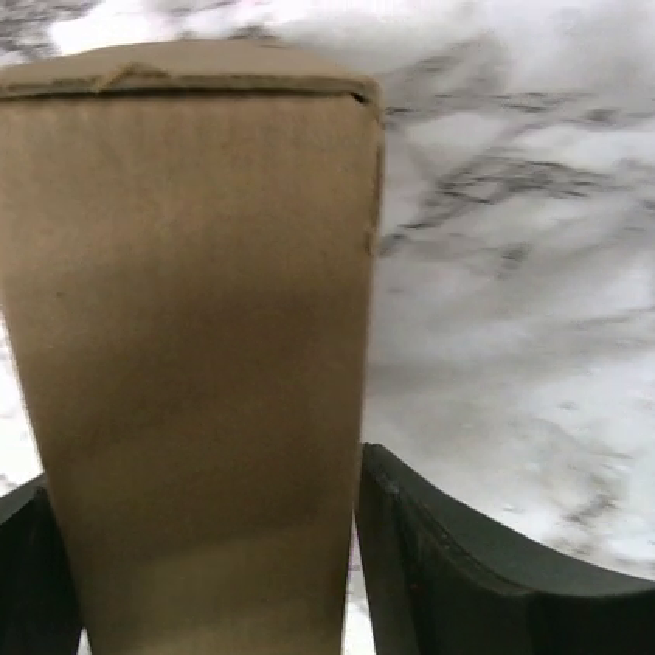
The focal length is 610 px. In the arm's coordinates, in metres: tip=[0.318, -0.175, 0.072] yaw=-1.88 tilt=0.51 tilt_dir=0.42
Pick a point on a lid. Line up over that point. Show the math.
Lid: pixel (214, 73)
Where the gripper would land: (230, 456)
Offset right in the picture ≈ 0.018 m (measured parallel to the ground, though from here the point appears left of the landing spot)
Offset up in the picture ≈ 0.085 m
Picture right, in the arm's axes = (cos(yaw), sin(yaw)) = (cos(-1.88), sin(-1.88)) = (-0.304, -0.953)
Picture up, in the arm's axes = (-sin(yaw), cos(yaw)) = (0.953, -0.304)
Move = offset right × picture right + offset up × picture up = 0.018 × (-0.304, -0.953) + 0.085 × (0.953, -0.304) = (0.076, -0.043) m
Target = tip + move = (0.318, -0.175) + (0.076, -0.043) = (0.394, -0.218) m
Length of the move = √(0.076² + (-0.043)²) = 0.087 m
Lined up before the move (within 0.02 m)? 0.087 ≥ 0.02, so no
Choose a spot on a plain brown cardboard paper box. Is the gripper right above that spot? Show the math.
Plain brown cardboard paper box: pixel (177, 194)
Where the gripper would land: (230, 456)
Offset right in the picture ≈ 0.013 m (measured parallel to the ground, though from here the point appears left of the landing spot)
Offset up in the picture ≈ 0.072 m
Picture right, in the arm's axes = (cos(yaw), sin(yaw)) = (cos(-1.88), sin(-1.88)) = (-0.304, -0.953)
Picture up, in the arm's axes = (-sin(yaw), cos(yaw)) = (0.953, -0.304)
Move = offset right × picture right + offset up × picture up = 0.013 × (-0.304, -0.953) + 0.072 × (0.953, -0.304) = (0.065, -0.034) m
Target = tip + move = (0.318, -0.175) + (0.065, -0.034) = (0.383, -0.209) m
Length of the move = √(0.065² + (-0.034)²) = 0.073 m
Lined up (within 0.02 m)? 0.073 ≥ 0.02, so no
